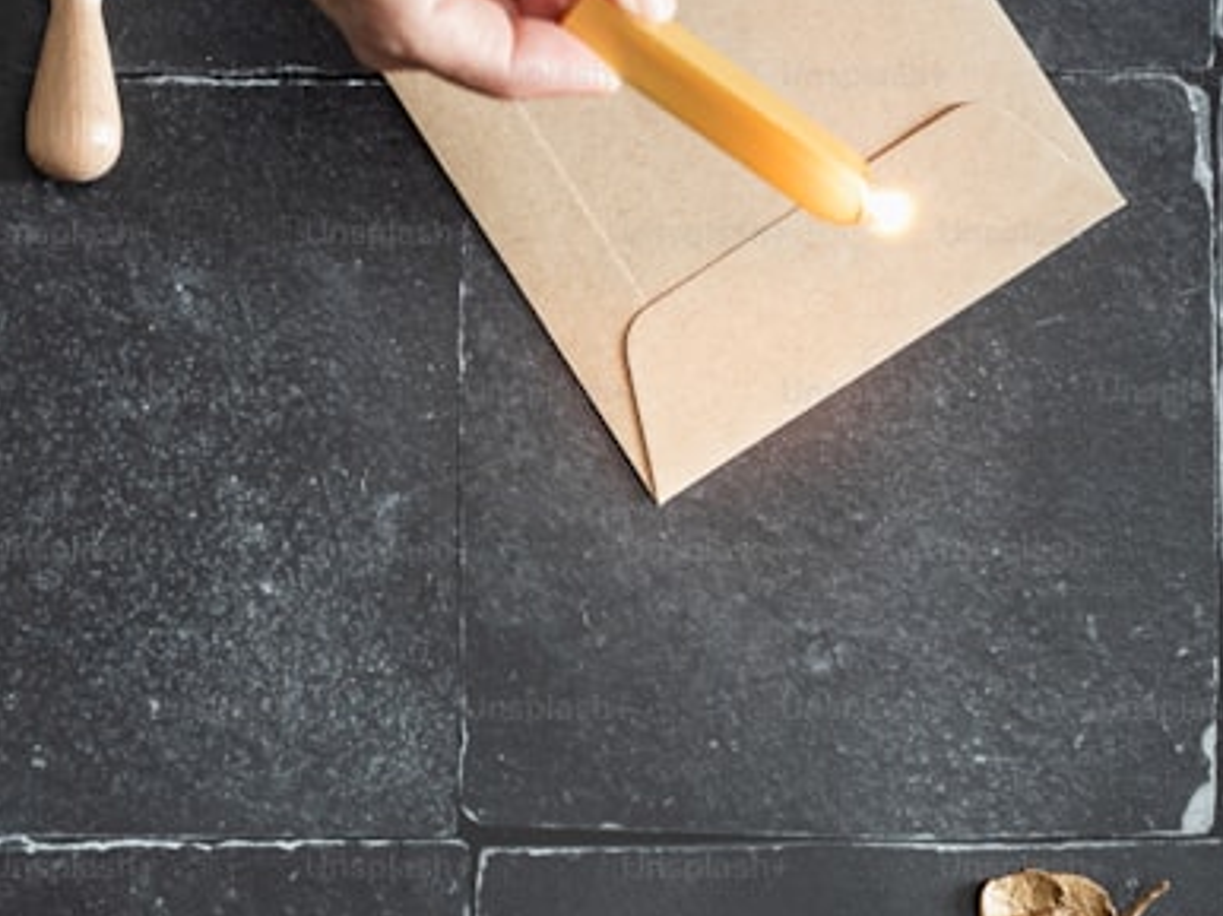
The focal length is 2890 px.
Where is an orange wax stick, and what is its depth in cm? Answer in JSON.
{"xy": [736, 115], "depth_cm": 55.0}
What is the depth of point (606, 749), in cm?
62.1
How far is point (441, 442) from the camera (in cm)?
61.7
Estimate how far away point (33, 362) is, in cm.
61.2
